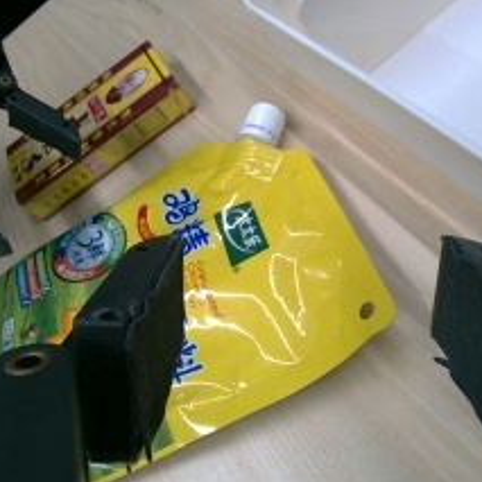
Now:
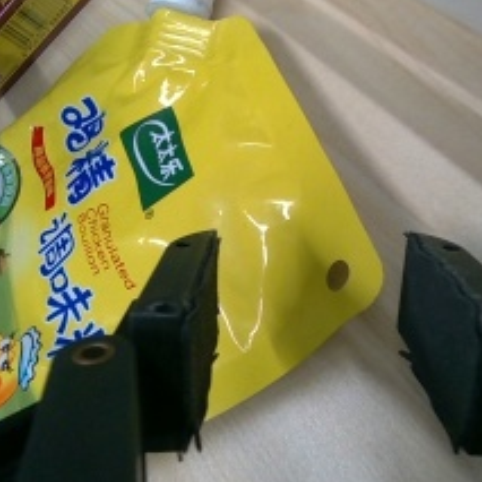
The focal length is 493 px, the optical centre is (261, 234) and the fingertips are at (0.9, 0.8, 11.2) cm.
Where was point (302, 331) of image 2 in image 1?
[337, 347]
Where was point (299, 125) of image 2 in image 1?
[342, 222]
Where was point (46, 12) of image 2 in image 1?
[150, 125]
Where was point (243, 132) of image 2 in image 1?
[303, 223]
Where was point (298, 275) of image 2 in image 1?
[339, 311]
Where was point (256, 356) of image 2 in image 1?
[307, 362]
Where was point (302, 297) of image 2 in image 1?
[341, 324]
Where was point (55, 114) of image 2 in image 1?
[158, 197]
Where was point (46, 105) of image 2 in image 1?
[151, 190]
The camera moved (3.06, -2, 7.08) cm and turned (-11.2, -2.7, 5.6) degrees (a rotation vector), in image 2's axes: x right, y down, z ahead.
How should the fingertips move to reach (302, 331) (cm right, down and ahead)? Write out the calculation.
Match in image 1: (337, 347)
Lens distortion: small
With the camera's turn undone = (337, 347) rotated by (11.2, 2.7, -5.6) degrees = (365, 240)
Disparity in y = 240 − 331 = -91 px
Pixels from centre = 240 − 234 = 6 px
Depth = (focal length × move down − pixels from centre × move ahead) / disparity = (493 × (-2) − 6 × 7.08) / (-91) = (-986 − 42.48) / (-91) = -1028.48 / (-91) = 11.3 cm
Right of the camera = (x − centre x) × depth / focal length = (302 − 261) × 11.3 / 493 = 0.9 cm
Down from the camera = (y − centre y) × depth / focal length = (331 − 234) × 11.3 / 493 = 2.2 cm
Offset = (right, down, depth) − fingertips = (0.9, 2.2, 11.3) − (0.9, 0.8, 11.2) = (0.0, 1.4, 0.1) cm
If I closed now, would that point be between the fingertips? maybe
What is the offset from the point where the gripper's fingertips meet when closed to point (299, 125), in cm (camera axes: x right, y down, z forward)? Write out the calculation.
Match in image 1: (342, 222)
Lens distortion: small
With the camera's turn undone = (342, 222) rotated by (11.2, 2.7, -5.6) degrees = (362, 114)
Disparity in x = 362 − 299 = 63 px
Pixels from centre = 362 − 261 = 101 px
Depth = (focal length × move right − pixels from centre × move ahead) / disparity = (493 × 3.06 − 101 × 7.08) / 63 = (1508.58 − 715.08) / 63 = 793.5 / 63 = 12.6 cm
Right of the camera = (x − centre x) × depth / focal length = (299 − 261) × 12.6 / 493 = 1.0 cm
Down from the camera = (y − centre y) × depth / focal length = (125 − 234) × 12.6 / 493 = -2.8 cm
Offset = (right, down, depth) − fingertips = (1.0, -2.8, 12.6) − (0.9, 0.8, 11.2) = (0.1, -3.6, 1.4) cm
If I closed now, would that point be between the fingertips? no
